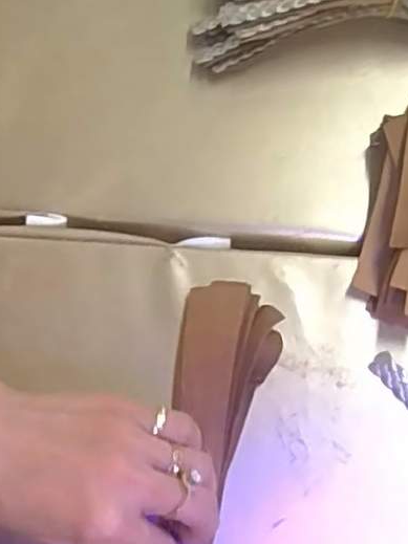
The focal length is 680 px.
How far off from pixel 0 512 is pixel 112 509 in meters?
0.05

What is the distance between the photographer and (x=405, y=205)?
377 millimetres

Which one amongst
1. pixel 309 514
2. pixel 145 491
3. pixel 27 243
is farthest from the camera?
pixel 27 243

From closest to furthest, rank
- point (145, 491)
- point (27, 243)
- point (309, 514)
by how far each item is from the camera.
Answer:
point (145, 491) < point (309, 514) < point (27, 243)

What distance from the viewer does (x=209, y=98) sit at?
44.7cm

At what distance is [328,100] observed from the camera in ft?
1.44

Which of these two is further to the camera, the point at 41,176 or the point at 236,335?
the point at 41,176

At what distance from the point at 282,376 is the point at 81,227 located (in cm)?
15.0

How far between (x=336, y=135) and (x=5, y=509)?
11.40 inches

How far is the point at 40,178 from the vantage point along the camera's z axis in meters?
0.43

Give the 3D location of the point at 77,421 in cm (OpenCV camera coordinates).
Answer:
(-5.6, 6.6, 29.8)

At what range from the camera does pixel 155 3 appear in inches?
18.59

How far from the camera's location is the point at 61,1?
0.48 m

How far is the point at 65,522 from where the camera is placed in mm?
276

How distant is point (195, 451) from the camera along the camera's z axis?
0.31 metres

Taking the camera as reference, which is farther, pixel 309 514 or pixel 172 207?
pixel 172 207

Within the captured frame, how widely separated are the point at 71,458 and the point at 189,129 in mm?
233

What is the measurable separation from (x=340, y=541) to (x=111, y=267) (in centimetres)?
20.2

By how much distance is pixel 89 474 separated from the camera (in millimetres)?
279

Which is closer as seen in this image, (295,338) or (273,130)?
(295,338)

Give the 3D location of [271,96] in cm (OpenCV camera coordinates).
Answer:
(4.4, -10.9, 44.4)

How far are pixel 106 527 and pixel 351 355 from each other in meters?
0.17

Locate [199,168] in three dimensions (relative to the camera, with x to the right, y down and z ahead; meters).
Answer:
(-0.002, -0.062, 0.430)
